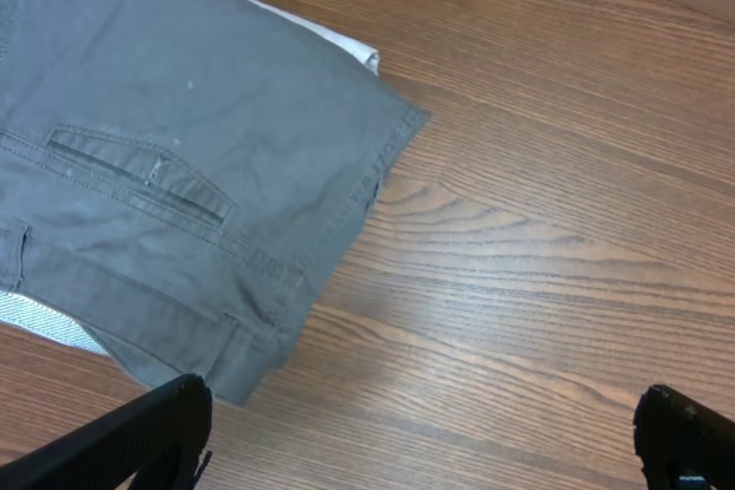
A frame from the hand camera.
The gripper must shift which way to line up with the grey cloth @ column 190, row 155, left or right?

Should be left.

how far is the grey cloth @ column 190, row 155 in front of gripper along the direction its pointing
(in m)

Approximately 0.233 m.

